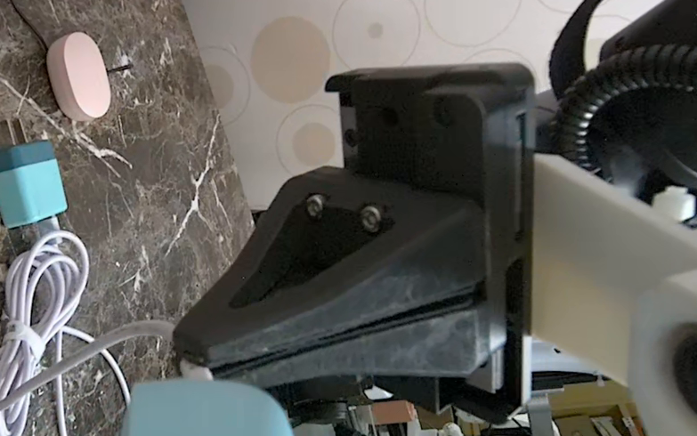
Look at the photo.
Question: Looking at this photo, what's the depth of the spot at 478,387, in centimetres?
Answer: 20.3 cm.

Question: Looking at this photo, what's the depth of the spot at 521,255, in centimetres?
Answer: 18.6 cm.

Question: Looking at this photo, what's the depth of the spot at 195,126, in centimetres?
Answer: 66.2 cm.

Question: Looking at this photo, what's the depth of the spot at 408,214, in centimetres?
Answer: 16.7 cm.

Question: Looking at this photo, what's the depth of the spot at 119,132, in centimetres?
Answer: 49.4 cm.

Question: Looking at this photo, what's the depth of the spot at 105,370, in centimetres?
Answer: 40.4 cm.

